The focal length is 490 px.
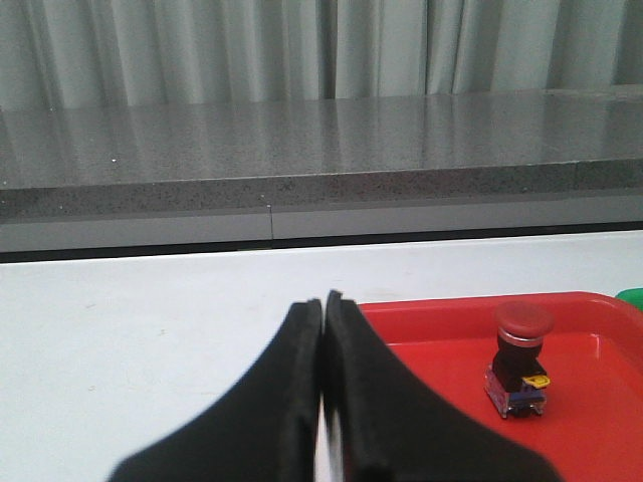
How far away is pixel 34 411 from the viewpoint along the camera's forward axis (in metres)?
0.387

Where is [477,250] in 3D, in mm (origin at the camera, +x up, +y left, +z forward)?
(-40, -194, 617)

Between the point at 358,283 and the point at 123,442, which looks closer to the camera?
the point at 123,442

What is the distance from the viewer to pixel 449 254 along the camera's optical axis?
1.997 feet

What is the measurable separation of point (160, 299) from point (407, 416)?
50.6 centimetres

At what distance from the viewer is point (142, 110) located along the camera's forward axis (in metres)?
1.116

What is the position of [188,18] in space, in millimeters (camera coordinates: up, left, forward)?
(442, 295, 1094)

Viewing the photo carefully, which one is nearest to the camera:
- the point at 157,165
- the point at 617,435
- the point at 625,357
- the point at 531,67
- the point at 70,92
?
the point at 617,435

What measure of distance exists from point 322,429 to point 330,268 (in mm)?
359

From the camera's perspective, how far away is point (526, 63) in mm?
1222

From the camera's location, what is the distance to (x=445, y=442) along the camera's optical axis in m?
0.063

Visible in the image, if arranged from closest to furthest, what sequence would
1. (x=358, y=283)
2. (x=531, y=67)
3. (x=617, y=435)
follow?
(x=617, y=435), (x=358, y=283), (x=531, y=67)

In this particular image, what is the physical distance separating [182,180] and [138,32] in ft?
2.212

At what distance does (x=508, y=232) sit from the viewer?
0.654m

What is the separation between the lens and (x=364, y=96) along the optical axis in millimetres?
1231

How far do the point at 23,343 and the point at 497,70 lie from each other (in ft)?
3.809

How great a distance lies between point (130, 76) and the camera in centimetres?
113.4

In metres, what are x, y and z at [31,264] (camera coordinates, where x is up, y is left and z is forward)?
(-0.058, 0.365, 0.625)

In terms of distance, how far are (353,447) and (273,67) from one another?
3.925 feet

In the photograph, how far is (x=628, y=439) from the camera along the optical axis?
1.101 ft

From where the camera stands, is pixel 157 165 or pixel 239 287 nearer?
pixel 239 287

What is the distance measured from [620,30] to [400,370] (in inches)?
54.32

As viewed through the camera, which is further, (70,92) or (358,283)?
(70,92)
